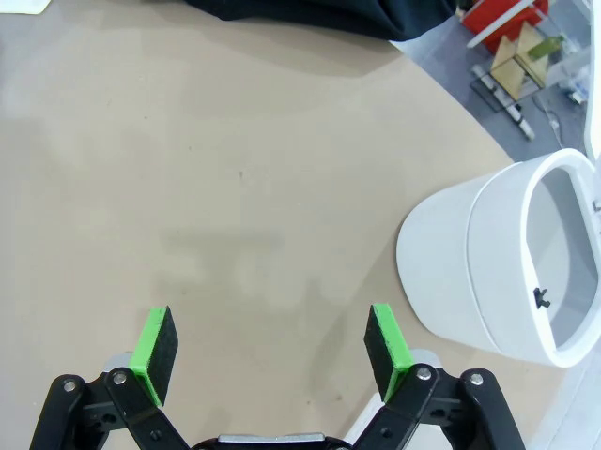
the depth at the point at x=161, y=47?
0.244 m

the depth at the point at x=50, y=22?
0.217 m

the depth at the point at x=296, y=323?
0.253 m

the depth at the point at x=359, y=346?
0.263 m

the depth at the point at x=422, y=98?
0.301 m

the depth at the point at x=42, y=95?
0.215 m

